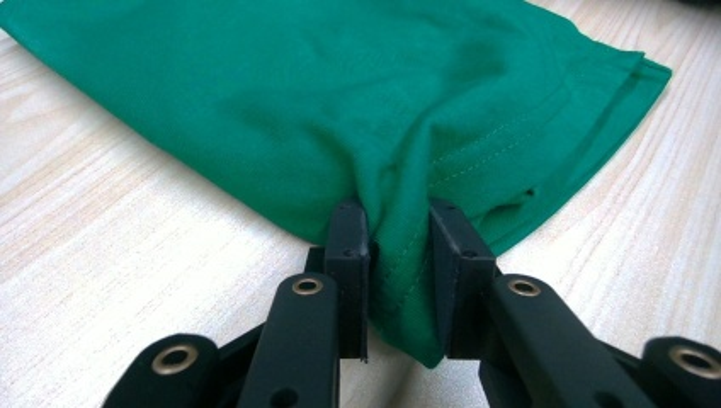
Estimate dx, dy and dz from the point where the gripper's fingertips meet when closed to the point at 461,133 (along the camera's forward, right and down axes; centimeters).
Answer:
(0.7, 2.3, -3.1)

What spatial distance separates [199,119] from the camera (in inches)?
4.71

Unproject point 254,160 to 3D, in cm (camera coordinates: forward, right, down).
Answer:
(10.7, -3.1, -1.3)

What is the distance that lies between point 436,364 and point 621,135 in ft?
0.363

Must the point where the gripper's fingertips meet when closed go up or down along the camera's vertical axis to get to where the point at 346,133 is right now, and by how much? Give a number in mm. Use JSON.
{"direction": "up", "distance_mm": 29}

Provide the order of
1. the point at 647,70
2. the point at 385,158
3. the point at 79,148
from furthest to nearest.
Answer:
the point at 647,70 → the point at 79,148 → the point at 385,158

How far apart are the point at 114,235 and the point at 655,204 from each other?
179 millimetres

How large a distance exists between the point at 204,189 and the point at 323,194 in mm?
41

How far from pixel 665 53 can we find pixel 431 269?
17.6 centimetres

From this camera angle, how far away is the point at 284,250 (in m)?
0.106

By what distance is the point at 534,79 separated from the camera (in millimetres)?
145

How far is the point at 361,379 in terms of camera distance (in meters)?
0.095

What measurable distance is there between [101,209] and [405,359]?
105 mm

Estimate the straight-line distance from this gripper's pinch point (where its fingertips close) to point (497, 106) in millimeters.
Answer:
60

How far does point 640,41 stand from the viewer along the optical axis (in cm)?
17.8

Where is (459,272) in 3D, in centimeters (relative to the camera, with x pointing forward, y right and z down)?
(7.4, 2.0, 1.4)

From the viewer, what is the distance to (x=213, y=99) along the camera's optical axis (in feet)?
0.417

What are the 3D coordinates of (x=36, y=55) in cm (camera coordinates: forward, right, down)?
(14.1, -12.5, -5.7)

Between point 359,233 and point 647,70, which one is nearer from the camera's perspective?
point 359,233

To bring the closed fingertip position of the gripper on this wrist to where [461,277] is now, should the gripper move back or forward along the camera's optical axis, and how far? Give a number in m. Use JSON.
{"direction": "back", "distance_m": 0.039}

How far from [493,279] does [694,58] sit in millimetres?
183

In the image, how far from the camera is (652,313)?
0.349 ft

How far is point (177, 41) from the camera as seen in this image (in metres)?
0.146

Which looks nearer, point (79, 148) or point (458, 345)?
point (458, 345)

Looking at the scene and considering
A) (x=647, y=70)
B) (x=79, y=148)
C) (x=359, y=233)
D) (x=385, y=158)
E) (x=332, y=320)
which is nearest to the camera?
(x=332, y=320)

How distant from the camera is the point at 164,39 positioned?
146 mm
